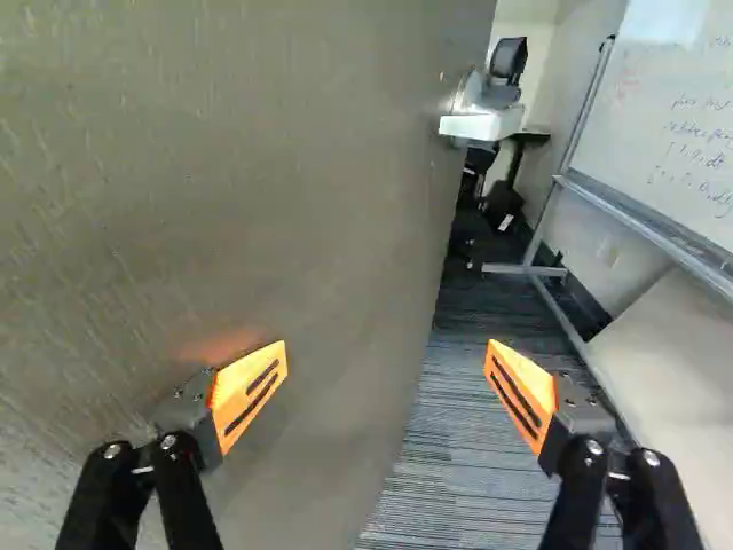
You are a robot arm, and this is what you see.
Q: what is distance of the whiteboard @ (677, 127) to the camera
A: 0.816 metres
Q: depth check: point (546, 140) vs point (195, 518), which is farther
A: point (546, 140)
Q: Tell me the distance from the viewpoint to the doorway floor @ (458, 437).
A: 0.996 metres
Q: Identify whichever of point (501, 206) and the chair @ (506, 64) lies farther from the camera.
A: point (501, 206)
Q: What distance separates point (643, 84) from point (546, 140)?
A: 1.326 metres
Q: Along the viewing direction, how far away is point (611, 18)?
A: 1.482 metres
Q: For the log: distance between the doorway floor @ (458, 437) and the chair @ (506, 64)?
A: 1.859 metres
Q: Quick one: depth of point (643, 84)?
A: 0.946 metres
